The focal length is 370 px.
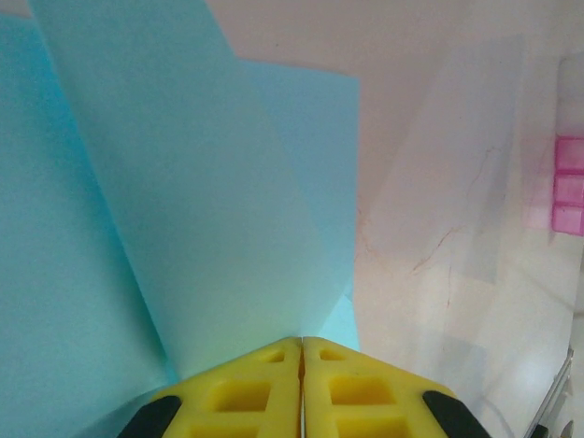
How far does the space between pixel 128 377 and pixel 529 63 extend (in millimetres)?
251

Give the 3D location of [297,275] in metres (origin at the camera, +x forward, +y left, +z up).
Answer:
(0.095, -0.001, -0.015)

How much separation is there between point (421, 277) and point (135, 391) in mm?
113

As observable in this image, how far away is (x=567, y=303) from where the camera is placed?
447mm

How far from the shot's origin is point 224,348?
3.20 inches

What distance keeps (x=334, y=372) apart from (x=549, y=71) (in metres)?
0.273

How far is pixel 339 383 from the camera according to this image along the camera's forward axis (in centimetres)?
7.0

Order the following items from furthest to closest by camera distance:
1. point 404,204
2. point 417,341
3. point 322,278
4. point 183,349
point 417,341, point 404,204, point 322,278, point 183,349

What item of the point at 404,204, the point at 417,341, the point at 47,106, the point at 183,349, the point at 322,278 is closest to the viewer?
the point at 47,106

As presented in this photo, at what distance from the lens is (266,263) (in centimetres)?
8.7

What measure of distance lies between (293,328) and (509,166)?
17.8 centimetres

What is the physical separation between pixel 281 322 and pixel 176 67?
0.206 ft

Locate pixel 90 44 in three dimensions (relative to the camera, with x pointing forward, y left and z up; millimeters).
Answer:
(56, 31, 27)

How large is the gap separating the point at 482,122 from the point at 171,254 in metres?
0.160

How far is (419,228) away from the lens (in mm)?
139

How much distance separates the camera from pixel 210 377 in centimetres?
7.0

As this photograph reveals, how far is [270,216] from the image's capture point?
0.086 m

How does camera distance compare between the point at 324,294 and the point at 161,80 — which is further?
the point at 324,294

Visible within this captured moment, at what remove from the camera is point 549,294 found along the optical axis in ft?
1.160

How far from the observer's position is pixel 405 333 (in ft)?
0.469

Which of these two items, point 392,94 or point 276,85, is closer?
point 276,85

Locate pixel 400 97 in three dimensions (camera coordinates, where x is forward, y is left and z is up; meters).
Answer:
(0.118, -0.035, 0.039)

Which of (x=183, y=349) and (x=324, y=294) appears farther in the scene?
(x=324, y=294)
